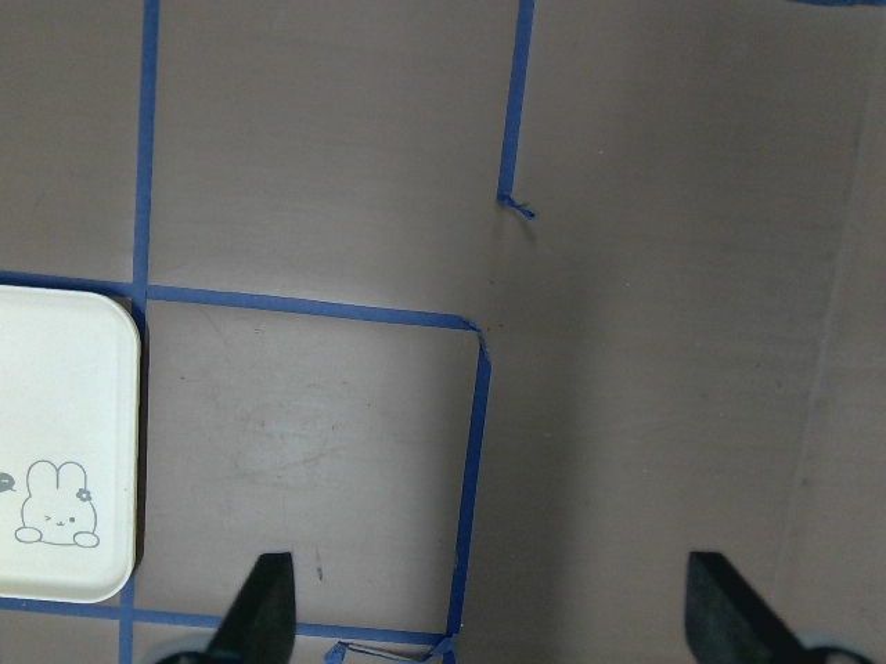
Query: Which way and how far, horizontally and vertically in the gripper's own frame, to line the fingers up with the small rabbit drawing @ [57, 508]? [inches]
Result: 11.5 to the left, 3.9 down
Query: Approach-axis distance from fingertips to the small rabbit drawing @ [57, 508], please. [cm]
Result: 28.6
